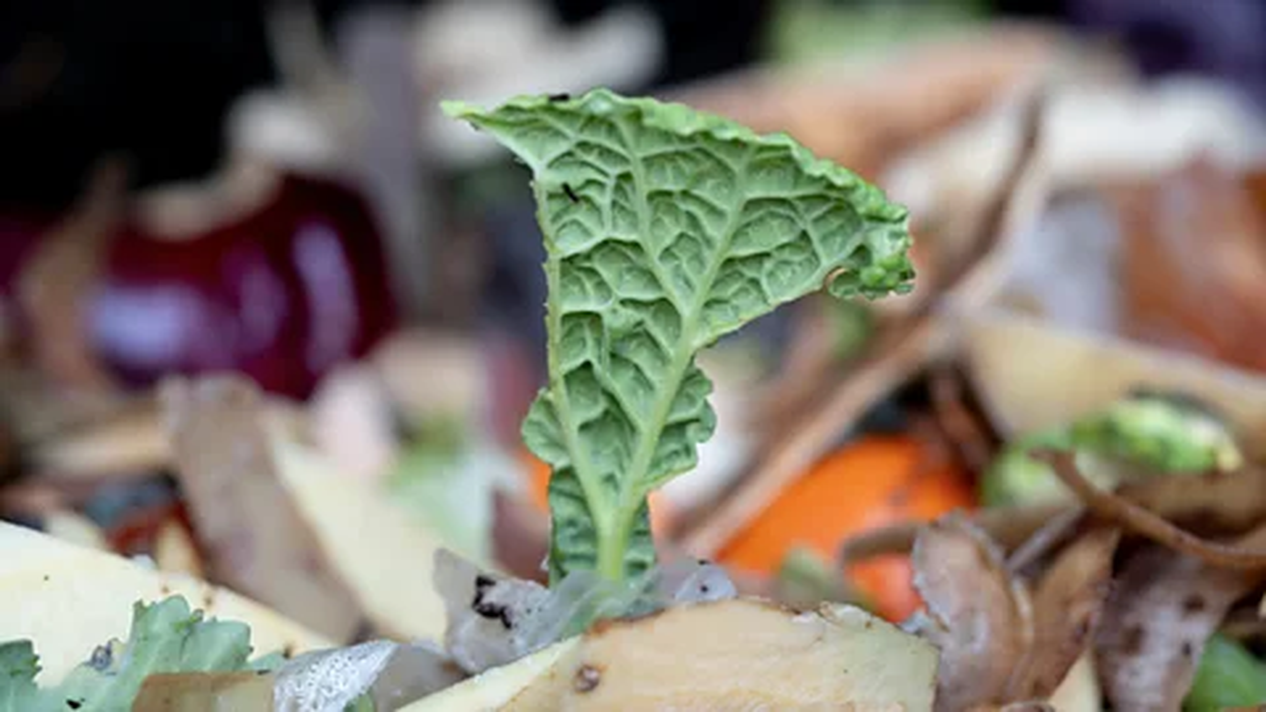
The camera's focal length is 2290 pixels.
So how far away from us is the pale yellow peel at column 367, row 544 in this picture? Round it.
47 cm.

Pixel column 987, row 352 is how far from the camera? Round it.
55 cm.

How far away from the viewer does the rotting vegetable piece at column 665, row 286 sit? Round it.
35 cm.

